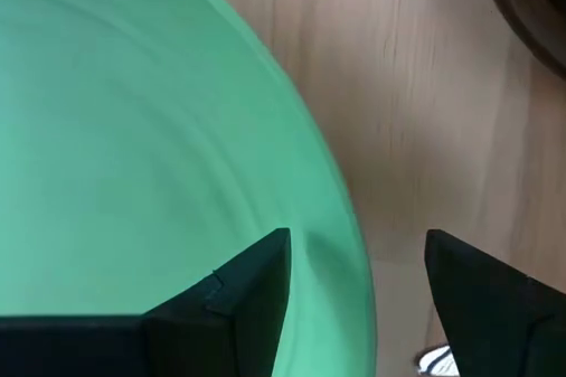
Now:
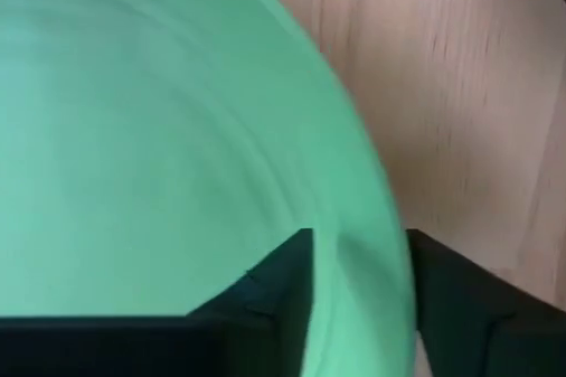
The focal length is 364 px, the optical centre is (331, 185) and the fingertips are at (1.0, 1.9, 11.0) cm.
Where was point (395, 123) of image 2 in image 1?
[350, 125]
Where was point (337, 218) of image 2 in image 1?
[300, 222]
